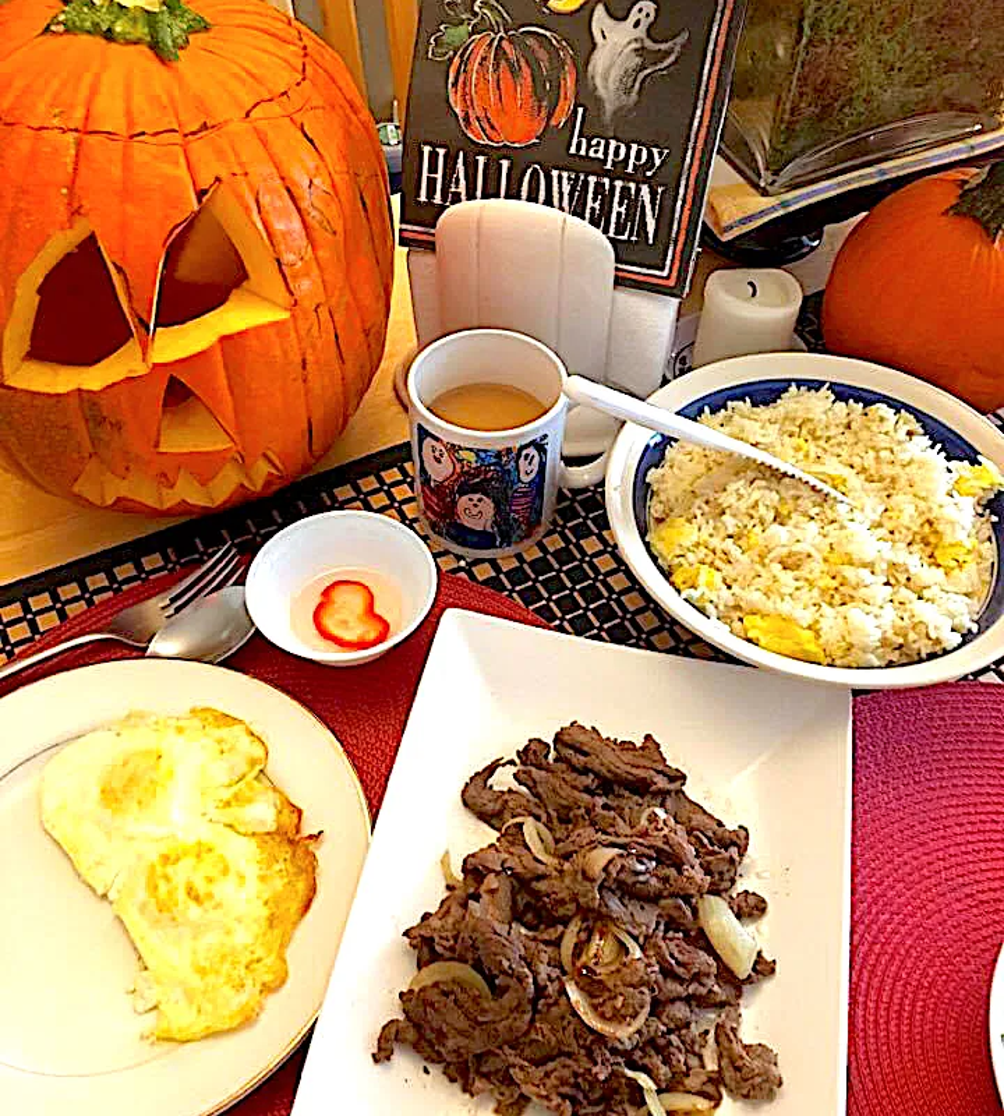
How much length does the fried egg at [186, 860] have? It's 144 millimetres long.
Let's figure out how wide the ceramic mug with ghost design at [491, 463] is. Maybe 97 millimetres.
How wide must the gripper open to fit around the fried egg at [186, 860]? It's about 95 millimetres across.
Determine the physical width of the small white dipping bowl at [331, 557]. Somewhere near 94 millimetres.
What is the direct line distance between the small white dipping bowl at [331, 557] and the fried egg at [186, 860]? It's about 179 millimetres.
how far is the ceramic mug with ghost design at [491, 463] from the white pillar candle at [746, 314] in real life About 188 millimetres apart.
